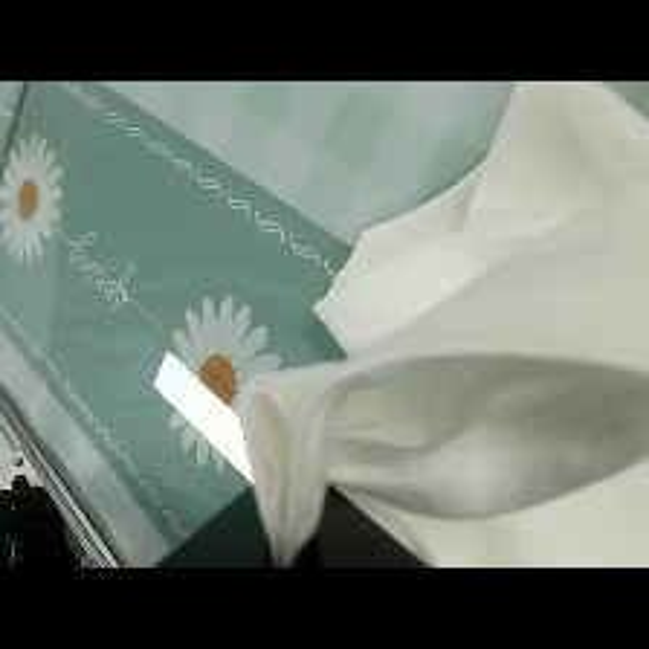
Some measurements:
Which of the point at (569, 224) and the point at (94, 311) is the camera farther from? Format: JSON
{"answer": "point at (94, 311)"}
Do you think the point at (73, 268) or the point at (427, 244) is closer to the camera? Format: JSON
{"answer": "point at (427, 244)"}
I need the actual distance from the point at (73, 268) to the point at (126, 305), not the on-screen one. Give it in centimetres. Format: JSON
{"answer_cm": 8.7}
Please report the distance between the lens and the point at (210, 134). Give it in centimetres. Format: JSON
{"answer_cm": 47.3}
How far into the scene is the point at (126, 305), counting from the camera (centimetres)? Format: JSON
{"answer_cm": 53.9}
